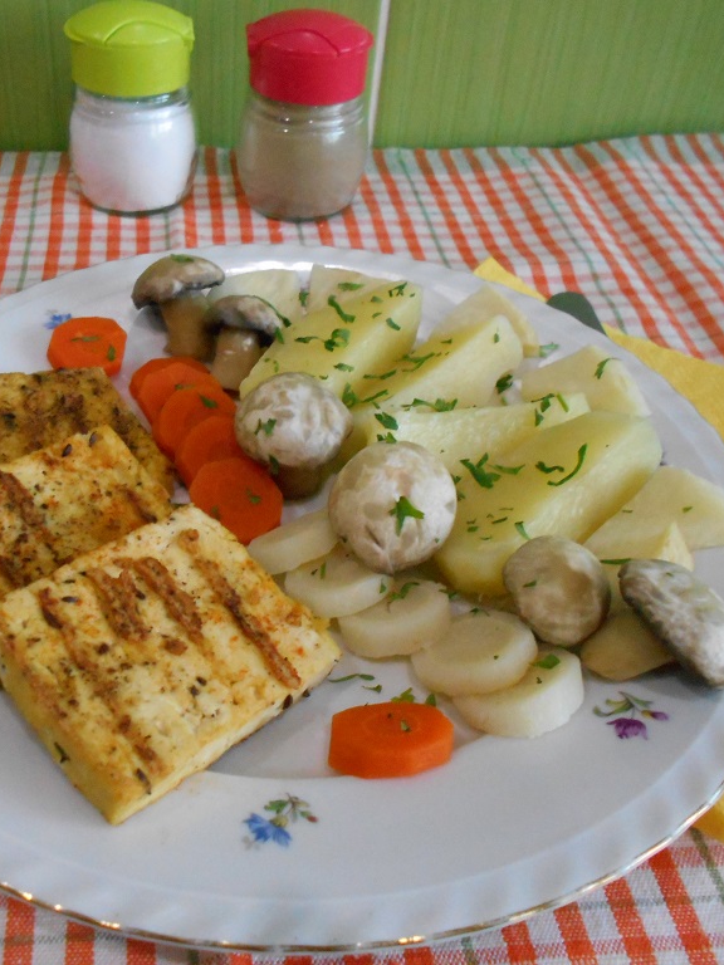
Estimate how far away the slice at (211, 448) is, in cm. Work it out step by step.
Endpoints: (176, 466), (234, 429)
Actual span ≈ 1.9 cm
Span in pixels = sqrt((234 - 176)^2 + (466 - 429)^2) = 69 px
Focal length ≈ 970 px
Distance from the camera = focal length * actual span / span in pixels = 970 * 1.9 / 69 = 26.7 cm
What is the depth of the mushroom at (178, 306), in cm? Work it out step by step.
Endpoints: (180, 253), (180, 356)
Actual span ≈ 3.3 cm
Span in pixels = 356 - 253 = 103 px
Distance from the camera = focal length * actual span / span in pixels = 970 * 3.3 / 103 = 31.1 cm
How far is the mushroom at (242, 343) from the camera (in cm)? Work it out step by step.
Endpoints: (269, 303), (214, 377)
Actual span ≈ 2.9 cm
Span in pixels = sqrt((269 - 214)^2 + (377 - 303)^2) = 92 px
Distance from the camera = focal length * actual span / span in pixels = 970 * 2.9 / 92 = 30.6 cm
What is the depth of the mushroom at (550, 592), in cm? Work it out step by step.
Endpoints: (556, 535), (556, 646)
Actual span ≈ 2.6 cm
Span in pixels = 646 - 535 = 111 px
Distance from the camera = focal length * actual span / span in pixels = 970 * 2.6 / 111 = 22.7 cm
